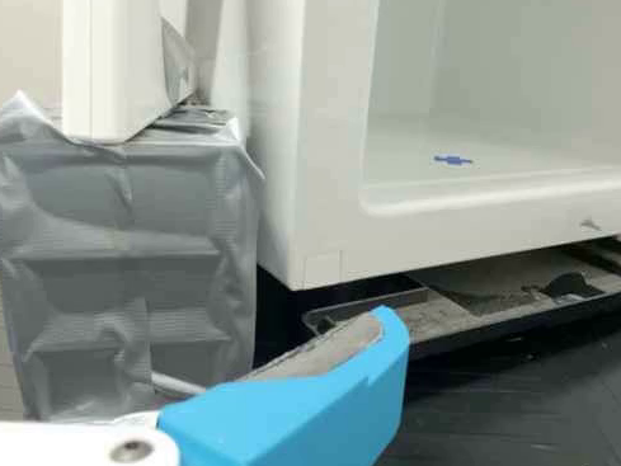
The spot at pixel (154, 42) appears at a camera distance of 0.202 meters.
Of the spot at pixel (483, 419) and the spot at pixel (17, 165), the camera is farther from the spot at pixel (483, 419).
The spot at pixel (602, 216) has a depth from the camera of 0.314 meters.
Of the spot at pixel (206, 367) and the spot at pixel (545, 285), the shallower in depth is the spot at pixel (206, 367).
The z-distance from the camera to the spot at pixel (455, 269) is 0.313 meters.
The Euclidean distance from the spot at pixel (206, 367) to the spot at pixel (602, 216) measures 0.236 meters.
